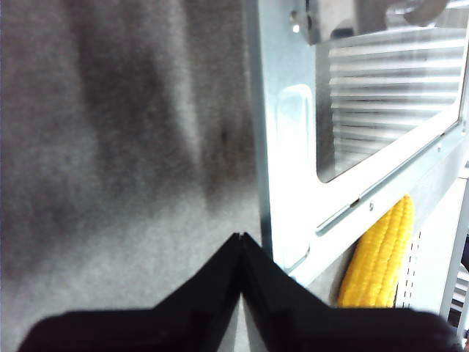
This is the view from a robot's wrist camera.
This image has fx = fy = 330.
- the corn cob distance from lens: 28.4 cm
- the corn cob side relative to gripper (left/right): right
